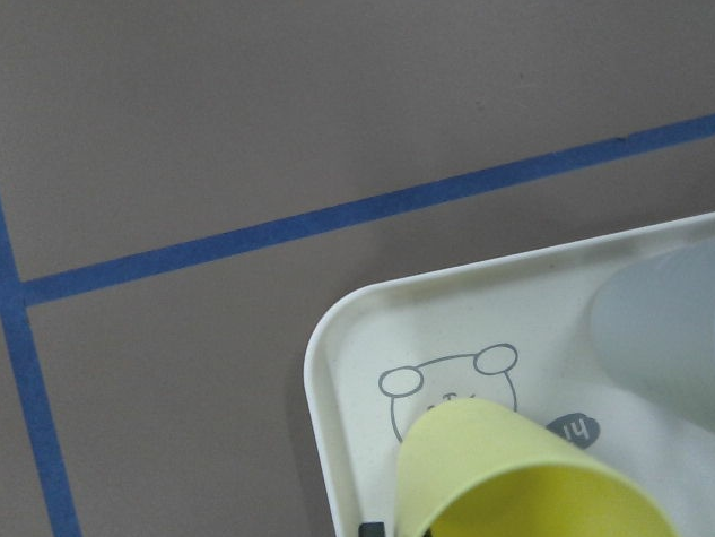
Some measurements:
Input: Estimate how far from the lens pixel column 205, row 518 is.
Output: Around 0.205 m.
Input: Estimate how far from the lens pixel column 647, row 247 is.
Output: Around 0.230 m.
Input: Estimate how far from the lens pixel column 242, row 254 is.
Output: Around 0.214 m.
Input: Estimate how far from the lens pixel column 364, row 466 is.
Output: Around 0.211 m.
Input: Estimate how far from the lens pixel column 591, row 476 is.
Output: Around 0.199 m.
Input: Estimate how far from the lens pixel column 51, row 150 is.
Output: Around 0.209 m.
